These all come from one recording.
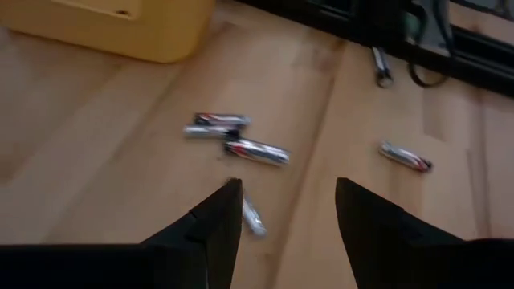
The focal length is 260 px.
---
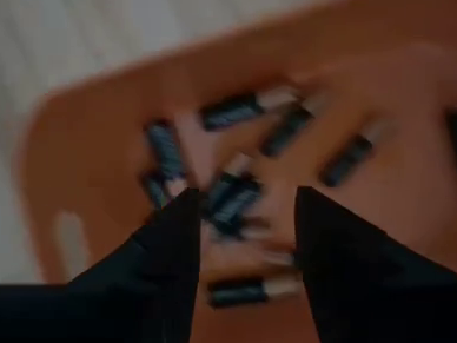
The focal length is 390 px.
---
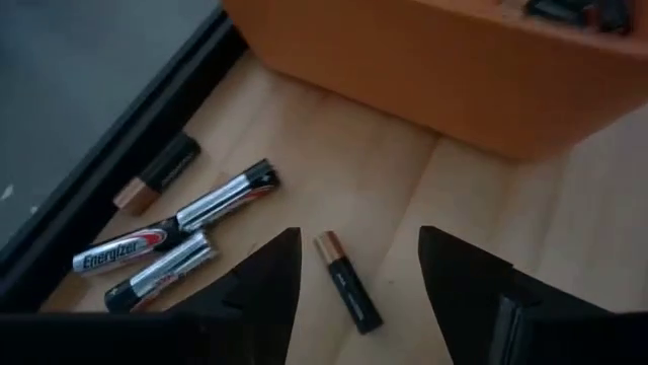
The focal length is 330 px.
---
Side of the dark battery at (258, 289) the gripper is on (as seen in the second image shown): left
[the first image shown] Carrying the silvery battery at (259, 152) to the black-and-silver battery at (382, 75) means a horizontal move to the right in the frame.
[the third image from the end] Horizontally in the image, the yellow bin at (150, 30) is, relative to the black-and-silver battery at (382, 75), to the left.
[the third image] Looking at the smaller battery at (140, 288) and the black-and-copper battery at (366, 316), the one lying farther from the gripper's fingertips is the smaller battery.
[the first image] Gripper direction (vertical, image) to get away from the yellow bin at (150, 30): down.
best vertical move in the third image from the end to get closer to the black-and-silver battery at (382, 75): up
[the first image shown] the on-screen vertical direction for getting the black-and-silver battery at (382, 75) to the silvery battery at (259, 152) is down
